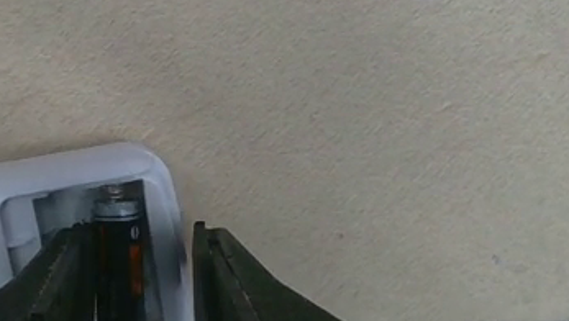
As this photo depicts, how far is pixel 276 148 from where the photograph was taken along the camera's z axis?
0.527 ft

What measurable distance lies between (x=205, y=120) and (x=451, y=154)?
6.0 centimetres

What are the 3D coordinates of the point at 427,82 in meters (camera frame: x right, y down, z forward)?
(0.031, -0.018, 0.166)

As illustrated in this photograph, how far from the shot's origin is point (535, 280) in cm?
19.7

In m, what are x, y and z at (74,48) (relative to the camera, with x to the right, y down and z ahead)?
(-0.042, -0.023, 0.138)

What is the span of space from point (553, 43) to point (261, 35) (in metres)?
0.068

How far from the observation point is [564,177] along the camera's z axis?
0.614ft

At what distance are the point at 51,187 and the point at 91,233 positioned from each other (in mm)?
12

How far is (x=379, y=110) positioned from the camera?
0.165 meters

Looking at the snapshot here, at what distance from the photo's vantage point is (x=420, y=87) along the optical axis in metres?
0.166

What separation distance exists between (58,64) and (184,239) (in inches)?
1.96

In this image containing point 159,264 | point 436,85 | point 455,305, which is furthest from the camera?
point 455,305

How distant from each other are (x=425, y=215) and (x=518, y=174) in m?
0.025

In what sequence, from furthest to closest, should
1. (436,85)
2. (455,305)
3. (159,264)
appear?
(455,305), (436,85), (159,264)

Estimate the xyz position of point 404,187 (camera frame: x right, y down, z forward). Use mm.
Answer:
(27, 6, 175)

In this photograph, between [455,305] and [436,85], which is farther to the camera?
[455,305]

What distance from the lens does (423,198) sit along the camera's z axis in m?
0.177

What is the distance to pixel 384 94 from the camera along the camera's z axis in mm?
164

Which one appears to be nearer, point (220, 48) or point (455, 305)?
point (220, 48)

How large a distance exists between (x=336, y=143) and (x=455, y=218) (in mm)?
38

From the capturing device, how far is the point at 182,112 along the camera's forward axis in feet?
0.495

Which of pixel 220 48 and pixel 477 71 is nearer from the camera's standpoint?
pixel 220 48

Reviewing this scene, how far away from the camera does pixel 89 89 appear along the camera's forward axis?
0.143 m
